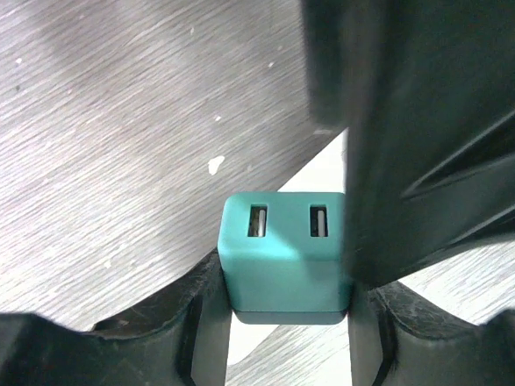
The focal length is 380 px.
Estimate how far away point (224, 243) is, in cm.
10.7
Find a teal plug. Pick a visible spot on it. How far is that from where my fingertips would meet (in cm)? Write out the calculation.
Where the fingertips would meet: at (287, 258), depth ≈ 14.9 cm
Teal plug: at (282, 227), depth ≈ 11.0 cm
Forward = object depth − fingertip depth = 11.0 − 14.9 = -3.9 cm
Right of the fingertips ≈ -0.1 cm
Down from the fingertips ≈ -1.4 cm
Distance = √(forward² + right² + down²) = √((-3.9)² + (-0.1)² + (-1.4)²) = 4.1 cm
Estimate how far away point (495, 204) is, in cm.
6.9
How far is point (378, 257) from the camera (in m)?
0.082
